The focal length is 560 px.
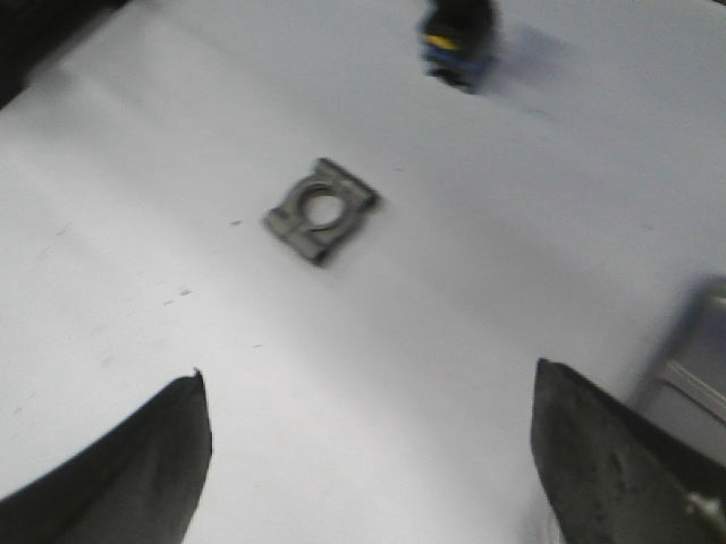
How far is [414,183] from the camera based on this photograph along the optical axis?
1.001 ft

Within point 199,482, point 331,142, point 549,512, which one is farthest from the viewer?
point 331,142

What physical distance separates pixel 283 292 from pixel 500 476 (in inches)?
5.24

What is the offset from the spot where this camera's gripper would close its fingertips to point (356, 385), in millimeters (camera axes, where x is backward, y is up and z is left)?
(-145, -27, 4)

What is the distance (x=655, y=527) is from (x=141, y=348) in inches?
10.15

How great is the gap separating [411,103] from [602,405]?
263 mm

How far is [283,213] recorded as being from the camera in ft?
0.97

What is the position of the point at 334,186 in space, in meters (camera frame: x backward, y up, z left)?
(-0.298, 0.039, 0.014)

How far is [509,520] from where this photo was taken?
22.9 centimetres

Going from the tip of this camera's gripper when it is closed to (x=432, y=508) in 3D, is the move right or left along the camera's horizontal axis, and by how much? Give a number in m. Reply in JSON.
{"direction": "right", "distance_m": 0.028}

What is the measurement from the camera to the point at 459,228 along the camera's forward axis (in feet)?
0.95

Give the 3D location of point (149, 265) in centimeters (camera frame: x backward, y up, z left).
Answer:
(-30.4, -0.4, 11.4)

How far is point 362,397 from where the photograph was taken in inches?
10.17

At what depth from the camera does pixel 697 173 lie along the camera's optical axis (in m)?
0.29

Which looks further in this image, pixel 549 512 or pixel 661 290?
pixel 661 290

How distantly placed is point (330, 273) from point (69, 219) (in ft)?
0.52

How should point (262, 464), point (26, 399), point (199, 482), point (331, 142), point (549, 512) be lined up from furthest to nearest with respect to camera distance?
point (331, 142) → point (26, 399) → point (262, 464) → point (549, 512) → point (199, 482)

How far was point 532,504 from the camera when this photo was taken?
0.23 meters

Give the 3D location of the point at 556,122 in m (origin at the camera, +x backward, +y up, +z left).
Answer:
(-0.310, 0.075, -0.109)

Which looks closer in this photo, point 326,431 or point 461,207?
point 326,431

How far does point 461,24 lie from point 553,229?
0.12 meters

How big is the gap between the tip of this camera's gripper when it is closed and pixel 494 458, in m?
0.14

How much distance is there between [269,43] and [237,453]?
255 mm

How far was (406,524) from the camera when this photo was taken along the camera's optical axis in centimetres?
23.3

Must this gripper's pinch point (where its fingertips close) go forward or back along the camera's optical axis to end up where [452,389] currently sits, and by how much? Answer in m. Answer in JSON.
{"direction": "forward", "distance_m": 0.138}

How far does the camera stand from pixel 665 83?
1.022 ft
